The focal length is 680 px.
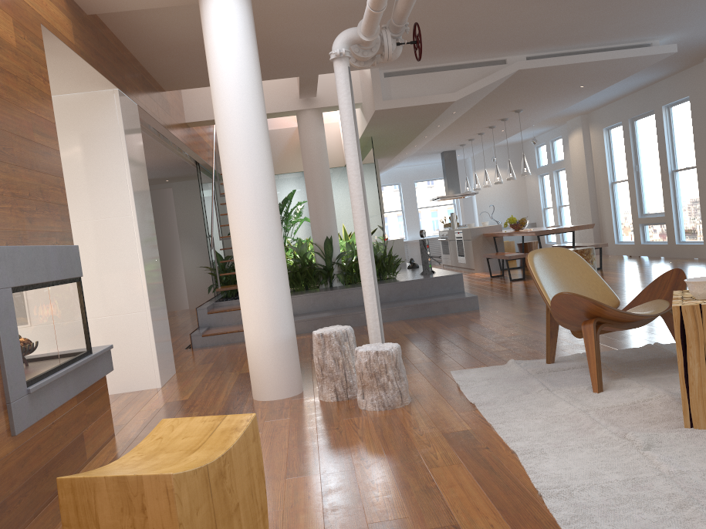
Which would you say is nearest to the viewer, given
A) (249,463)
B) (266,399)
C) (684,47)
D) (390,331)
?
(249,463)

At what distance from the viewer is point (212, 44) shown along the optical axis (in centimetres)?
423

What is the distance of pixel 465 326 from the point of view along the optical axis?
6319 millimetres

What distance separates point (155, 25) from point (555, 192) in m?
11.7

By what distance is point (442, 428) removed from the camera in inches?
128

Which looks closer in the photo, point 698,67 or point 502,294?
point 502,294

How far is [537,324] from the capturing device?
19.4 ft

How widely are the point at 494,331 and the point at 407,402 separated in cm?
230

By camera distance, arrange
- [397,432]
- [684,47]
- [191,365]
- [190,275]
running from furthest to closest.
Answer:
[190,275] > [684,47] > [191,365] > [397,432]

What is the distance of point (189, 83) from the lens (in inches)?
275

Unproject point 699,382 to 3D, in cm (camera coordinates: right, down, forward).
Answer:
(139, 47, 272)

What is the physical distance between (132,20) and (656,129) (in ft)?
28.0

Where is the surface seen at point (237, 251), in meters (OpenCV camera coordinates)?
(-0.73, -0.08, 4.31)

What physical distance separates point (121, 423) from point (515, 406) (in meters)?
2.37

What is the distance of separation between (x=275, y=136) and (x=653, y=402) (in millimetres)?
10329

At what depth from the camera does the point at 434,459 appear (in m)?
2.83

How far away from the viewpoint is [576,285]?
414 cm

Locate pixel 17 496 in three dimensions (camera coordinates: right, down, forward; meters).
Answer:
(-1.28, 0.89, 2.61)

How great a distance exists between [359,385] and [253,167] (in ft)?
4.91

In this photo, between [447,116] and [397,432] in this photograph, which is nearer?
[397,432]

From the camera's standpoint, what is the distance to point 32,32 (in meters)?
3.47

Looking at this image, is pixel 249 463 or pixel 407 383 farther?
pixel 407 383

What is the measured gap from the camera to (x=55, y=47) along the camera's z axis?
4.02 meters
